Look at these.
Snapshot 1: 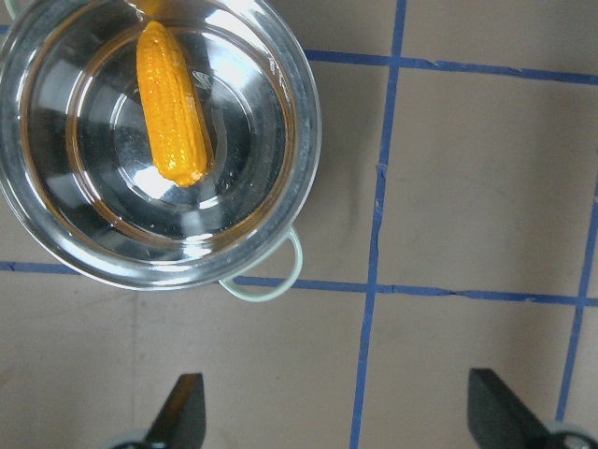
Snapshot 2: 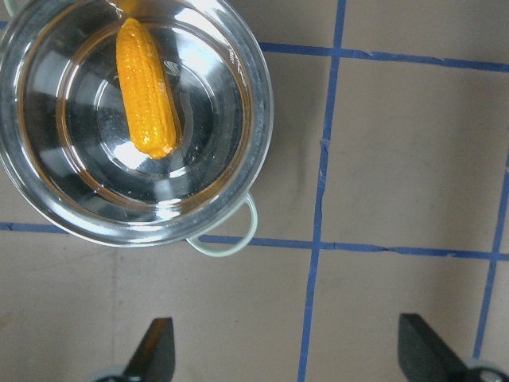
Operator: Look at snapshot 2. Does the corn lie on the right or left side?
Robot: left
